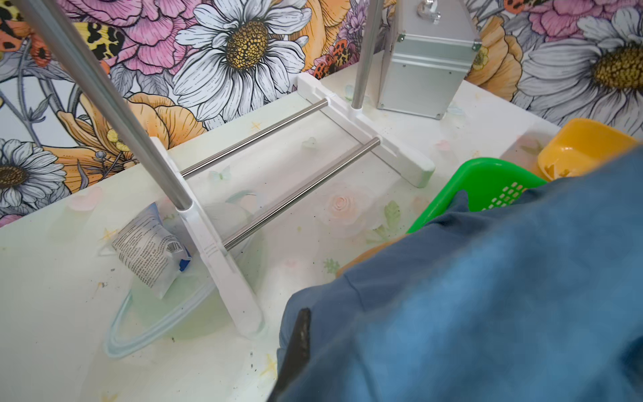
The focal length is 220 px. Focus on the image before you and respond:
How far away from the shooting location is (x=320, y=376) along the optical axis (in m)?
0.06

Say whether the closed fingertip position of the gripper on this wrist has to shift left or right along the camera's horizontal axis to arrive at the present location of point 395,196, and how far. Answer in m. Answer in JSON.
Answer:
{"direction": "right", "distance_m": 0.153}

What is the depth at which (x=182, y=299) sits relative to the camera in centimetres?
31.8

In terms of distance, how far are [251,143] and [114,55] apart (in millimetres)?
241

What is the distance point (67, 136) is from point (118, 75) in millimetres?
129

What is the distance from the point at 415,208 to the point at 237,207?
0.32m

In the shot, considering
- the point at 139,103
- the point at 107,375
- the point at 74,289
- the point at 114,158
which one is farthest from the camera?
the point at 114,158

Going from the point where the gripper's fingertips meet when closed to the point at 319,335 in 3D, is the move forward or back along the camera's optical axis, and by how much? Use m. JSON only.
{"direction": "back", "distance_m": 0.019}

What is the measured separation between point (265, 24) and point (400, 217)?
0.46 meters

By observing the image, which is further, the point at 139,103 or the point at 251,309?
the point at 139,103

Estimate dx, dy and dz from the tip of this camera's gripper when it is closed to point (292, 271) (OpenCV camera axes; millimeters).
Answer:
(-34, 60, 251)

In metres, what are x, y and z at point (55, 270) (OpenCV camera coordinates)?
(-0.389, 0.107, 0.338)

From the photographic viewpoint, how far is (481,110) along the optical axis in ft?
1.93

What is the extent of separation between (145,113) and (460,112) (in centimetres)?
71.7

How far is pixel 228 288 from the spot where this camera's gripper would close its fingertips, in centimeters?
23.1

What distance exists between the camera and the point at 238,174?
0.45m

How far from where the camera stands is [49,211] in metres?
0.39

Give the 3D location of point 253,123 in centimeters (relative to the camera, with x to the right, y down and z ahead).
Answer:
(-14.7, -15.8, 53.7)

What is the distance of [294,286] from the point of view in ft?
1.10

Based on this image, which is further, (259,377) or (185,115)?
(185,115)

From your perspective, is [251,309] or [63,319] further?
[63,319]

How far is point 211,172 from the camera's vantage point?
0.45 metres

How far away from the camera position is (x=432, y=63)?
1.538 feet

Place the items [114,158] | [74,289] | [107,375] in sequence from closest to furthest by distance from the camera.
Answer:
[107,375]
[74,289]
[114,158]

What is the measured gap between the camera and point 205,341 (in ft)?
0.96

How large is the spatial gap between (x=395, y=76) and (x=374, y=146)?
6.95 inches

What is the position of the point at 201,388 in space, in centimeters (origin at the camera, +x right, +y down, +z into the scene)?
(-13.3, 21.5, 26.6)
